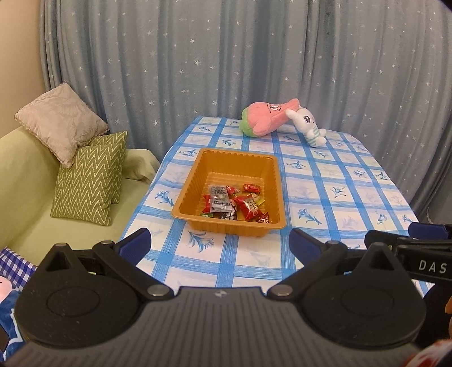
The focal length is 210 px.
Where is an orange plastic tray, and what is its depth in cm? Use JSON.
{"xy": [234, 168], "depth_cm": 59.9}
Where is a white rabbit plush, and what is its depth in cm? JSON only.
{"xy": [303, 120], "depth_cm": 71.0}
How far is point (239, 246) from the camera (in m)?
0.41
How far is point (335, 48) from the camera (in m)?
0.70
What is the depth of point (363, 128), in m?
0.94
